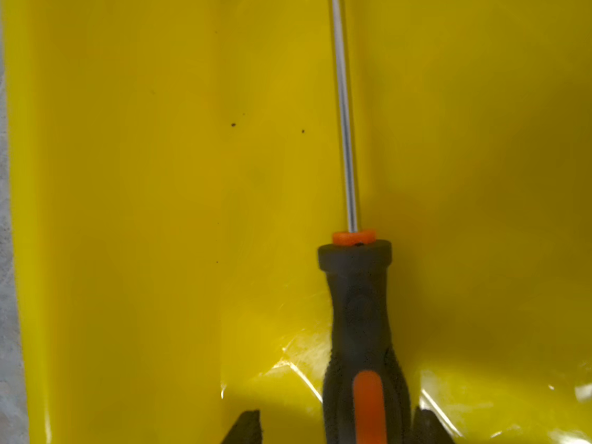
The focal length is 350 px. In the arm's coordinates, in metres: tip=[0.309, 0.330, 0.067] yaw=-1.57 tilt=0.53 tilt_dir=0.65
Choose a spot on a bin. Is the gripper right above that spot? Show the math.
Bin: at (560, 136)
Spot straight below the gripper: (335, 427)
Gap right in the picture ≈ 0.060 m
Gap up in the picture ≈ 0.075 m
Picture right, in the arm's axes = (cos(yaw), sin(yaw)) = (cos(-1.57), sin(-1.57)) = (0.001, -1.000)
Picture up, in the arm's axes = (-sin(yaw), cos(yaw)) = (1.000, 0.001)
Move = gap right × picture right + gap up × picture up = 0.060 × (0.001, -1.000) + 0.075 × (1.000, 0.001) = (0.075, -0.060) m
Goal = tip + move = (0.309, 0.330) + (0.075, -0.060) = (0.384, 0.270) m
Distance to move = √(0.075² + (-0.060)²) = 0.096 m
Lined up (within 0.02 m)? 0.096 ≥ 0.02, so no
